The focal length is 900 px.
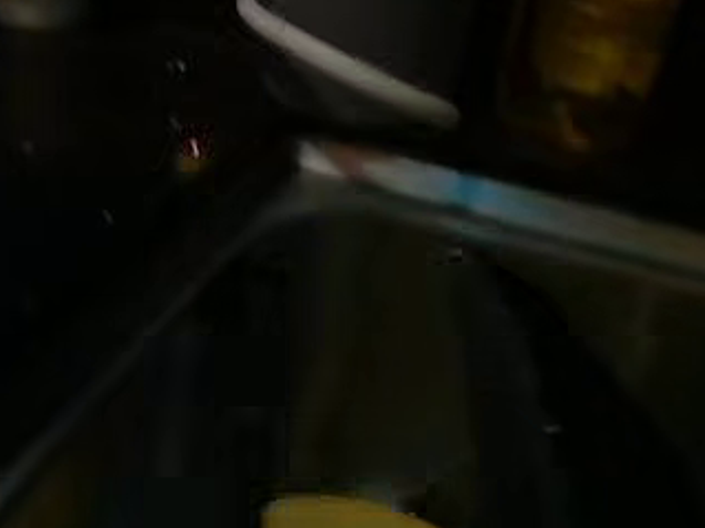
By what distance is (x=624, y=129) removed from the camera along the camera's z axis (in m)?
0.482

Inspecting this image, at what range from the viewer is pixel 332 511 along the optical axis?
353mm

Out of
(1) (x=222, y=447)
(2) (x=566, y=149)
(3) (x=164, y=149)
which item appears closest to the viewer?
(1) (x=222, y=447)

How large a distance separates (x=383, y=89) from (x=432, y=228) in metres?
0.076

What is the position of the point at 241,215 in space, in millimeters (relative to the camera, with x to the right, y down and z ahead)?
(-50, -22, 405)

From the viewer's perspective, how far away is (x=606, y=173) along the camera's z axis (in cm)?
46.1

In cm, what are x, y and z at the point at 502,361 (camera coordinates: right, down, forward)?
(1.5, 0.9, 9.2)

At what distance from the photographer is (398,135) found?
1.518ft

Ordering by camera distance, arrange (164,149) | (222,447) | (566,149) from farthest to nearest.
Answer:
(566,149) > (164,149) > (222,447)

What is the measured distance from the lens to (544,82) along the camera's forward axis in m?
0.489

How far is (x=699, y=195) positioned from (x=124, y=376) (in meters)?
0.298

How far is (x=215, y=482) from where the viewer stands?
7.2 cm

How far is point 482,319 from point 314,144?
38.2 centimetres

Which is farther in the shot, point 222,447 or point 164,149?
point 164,149

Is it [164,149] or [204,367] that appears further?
[164,149]

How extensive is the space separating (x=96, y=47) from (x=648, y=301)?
1.076ft

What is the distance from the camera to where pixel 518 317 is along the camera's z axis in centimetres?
9.5

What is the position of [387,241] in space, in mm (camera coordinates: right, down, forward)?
(17, -12, 440)

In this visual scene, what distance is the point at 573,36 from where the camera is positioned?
1.555 ft

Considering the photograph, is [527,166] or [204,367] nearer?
[204,367]

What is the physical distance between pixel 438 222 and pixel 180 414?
0.380m

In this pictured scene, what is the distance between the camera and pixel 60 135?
391 millimetres
